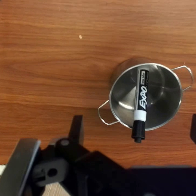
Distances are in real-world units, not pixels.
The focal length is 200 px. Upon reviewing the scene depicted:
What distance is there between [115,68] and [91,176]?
9.90 inches

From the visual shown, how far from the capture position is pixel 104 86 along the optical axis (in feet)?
1.099

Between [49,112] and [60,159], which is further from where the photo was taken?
[49,112]

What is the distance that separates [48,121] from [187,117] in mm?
247

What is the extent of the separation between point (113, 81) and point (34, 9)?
0.161 meters

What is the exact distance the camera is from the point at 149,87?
1.051ft

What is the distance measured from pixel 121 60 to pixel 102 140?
15.1 centimetres

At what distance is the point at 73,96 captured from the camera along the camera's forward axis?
342mm

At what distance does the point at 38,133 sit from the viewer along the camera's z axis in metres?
0.368

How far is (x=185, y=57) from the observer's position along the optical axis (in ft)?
1.029

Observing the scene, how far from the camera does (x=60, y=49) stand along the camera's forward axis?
0.318m

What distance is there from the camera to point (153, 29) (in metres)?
0.302

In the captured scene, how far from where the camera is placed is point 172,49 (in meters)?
0.311

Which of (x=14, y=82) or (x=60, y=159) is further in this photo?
(x=14, y=82)

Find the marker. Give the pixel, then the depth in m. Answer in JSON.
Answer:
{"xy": [141, 98], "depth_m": 0.280}

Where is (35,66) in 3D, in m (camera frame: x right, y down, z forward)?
(-0.102, -0.051, 0.328)

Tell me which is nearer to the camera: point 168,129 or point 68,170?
point 68,170

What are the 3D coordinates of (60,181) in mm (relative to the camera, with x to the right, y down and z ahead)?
(-22, 48, 115)
